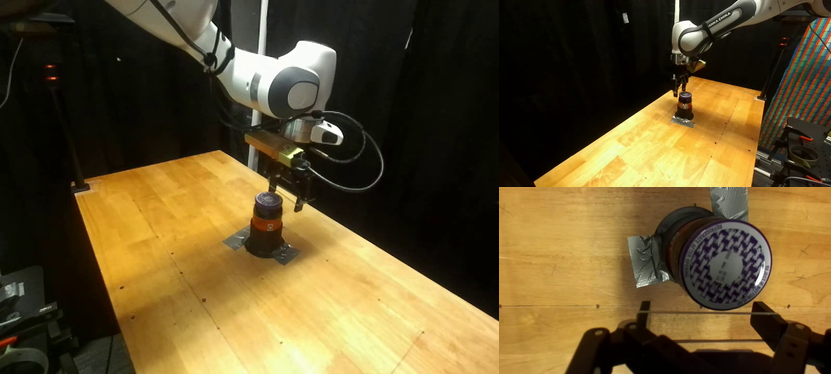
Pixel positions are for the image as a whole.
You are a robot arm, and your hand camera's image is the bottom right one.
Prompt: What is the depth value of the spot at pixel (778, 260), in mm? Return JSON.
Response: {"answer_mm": 274}

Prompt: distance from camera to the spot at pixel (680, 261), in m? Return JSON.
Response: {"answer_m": 0.130}

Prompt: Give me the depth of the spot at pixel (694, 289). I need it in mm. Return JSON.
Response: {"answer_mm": 132}

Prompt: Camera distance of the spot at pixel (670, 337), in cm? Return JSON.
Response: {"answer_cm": 29.9}

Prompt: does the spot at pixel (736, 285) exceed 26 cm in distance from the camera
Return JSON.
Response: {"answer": false}

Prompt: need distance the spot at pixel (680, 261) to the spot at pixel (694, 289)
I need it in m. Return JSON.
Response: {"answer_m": 0.022}

